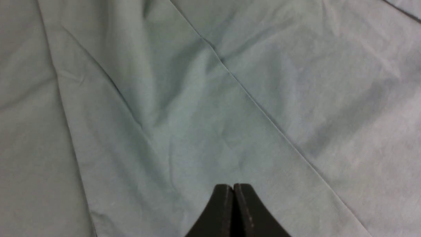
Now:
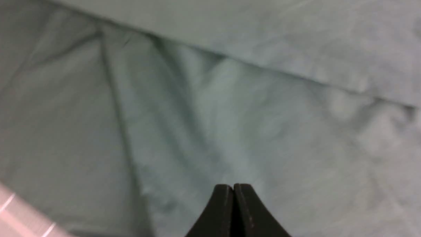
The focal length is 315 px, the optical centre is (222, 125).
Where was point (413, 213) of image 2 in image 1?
[378, 233]
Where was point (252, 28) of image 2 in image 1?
[201, 64]
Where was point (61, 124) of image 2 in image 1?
[14, 177]
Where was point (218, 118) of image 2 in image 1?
[174, 156]
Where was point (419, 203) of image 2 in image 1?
[382, 223]
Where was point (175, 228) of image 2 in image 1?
out of view
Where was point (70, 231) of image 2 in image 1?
out of view
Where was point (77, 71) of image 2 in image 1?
[28, 121]
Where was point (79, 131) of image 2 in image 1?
[32, 182]
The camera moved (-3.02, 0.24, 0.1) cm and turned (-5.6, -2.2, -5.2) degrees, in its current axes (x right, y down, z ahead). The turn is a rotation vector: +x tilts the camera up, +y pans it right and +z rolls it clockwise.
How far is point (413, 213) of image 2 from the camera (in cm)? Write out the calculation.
In image 1: (378, 233)
Lens distortion: small
Corrected for the turn = (378, 233) rotated by (5.6, 2.2, 5.2) degrees = (379, 215)
Parallax in x = 379 − 413 = -34 px
Pixels from centre = 379 − 222 = 157 px
Depth = (focal length × move right − pixels from centre × move ahead) ÷ parallax = (315 × (-3.02) − 157 × 0.1) ÷ (-34) = (-951.3 − 15.7) ÷ (-34) = -967 ÷ (-34) = 28.4 cm
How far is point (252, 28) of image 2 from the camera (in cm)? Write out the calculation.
In image 1: (201, 64)
Lens distortion: small
Corrected for the turn = (201, 64) rotated by (5.6, 2.2, 5.2) degrees = (220, 30)
Parallax in x = 220 − 252 = -32 px
Pixels from centre = 220 − 222 = -2 px
Depth = (focal length × move right − pixels from centre × move ahead) ÷ parallax = (315 × (-3.02) − (-2) × 0.1) ÷ (-32) = (-951.3 − (-0.2)) ÷ (-32) = -951.1 ÷ (-32) = 29.7 cm
